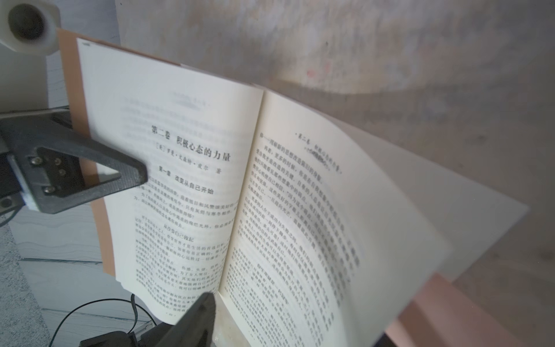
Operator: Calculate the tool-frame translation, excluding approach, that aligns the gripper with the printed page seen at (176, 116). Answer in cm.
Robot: The gripper should go 6.4 cm left and 6.6 cm up.
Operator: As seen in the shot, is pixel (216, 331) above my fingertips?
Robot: No.
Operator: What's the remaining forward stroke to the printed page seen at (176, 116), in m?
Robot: It's 0.064 m.
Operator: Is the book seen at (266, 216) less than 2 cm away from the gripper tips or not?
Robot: No
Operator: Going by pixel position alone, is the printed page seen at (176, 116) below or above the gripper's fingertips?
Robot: In the image, the printed page seen at (176, 116) is above the gripper's fingertips.
